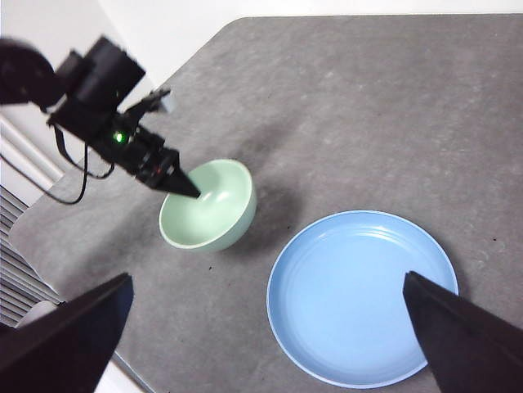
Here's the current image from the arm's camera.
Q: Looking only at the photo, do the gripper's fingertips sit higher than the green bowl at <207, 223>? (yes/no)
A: No.
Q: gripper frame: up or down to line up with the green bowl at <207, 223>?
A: It's down in the gripper's frame.
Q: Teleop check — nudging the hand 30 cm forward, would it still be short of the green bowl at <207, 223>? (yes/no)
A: yes
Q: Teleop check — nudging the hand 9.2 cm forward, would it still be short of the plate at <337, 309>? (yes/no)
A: yes
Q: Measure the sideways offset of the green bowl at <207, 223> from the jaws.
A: Just about 85 mm to the left.
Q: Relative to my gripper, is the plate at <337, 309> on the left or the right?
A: Right for the plate at <337, 309>.
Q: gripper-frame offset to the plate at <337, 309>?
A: Go 76 mm to the right, 192 mm down and 229 mm forward.
